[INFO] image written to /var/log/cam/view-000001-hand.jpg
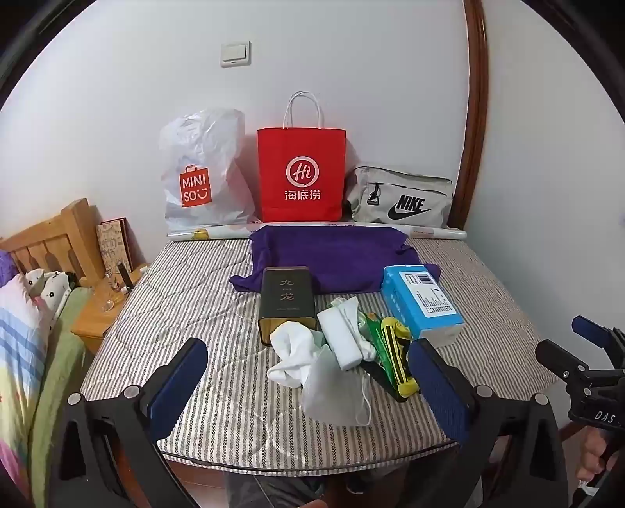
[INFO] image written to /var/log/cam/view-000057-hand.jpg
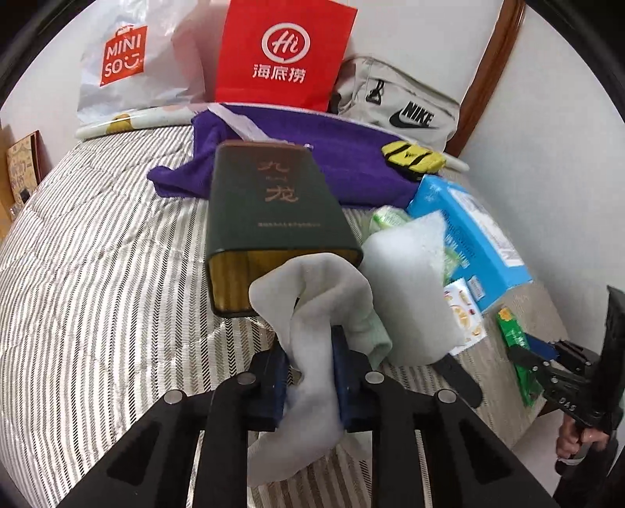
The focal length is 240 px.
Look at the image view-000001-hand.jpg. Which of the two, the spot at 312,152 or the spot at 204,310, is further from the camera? the spot at 312,152
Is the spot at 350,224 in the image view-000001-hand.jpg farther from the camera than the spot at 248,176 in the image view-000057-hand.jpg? yes
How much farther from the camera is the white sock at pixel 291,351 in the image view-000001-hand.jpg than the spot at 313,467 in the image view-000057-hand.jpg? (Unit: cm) 18.4 cm
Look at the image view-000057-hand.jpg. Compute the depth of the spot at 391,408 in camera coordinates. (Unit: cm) roughly 6.1 cm
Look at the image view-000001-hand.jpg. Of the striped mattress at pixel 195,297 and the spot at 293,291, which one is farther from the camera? the striped mattress at pixel 195,297
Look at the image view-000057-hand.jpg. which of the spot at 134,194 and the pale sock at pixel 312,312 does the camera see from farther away the spot at 134,194
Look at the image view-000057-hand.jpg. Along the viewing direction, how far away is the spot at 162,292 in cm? roughly 14.0 cm
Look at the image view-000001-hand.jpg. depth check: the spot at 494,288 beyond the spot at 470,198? no
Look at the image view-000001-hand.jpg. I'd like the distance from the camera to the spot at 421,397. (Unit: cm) roughly 27.5 cm
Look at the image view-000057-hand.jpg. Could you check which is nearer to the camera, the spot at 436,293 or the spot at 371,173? the spot at 436,293
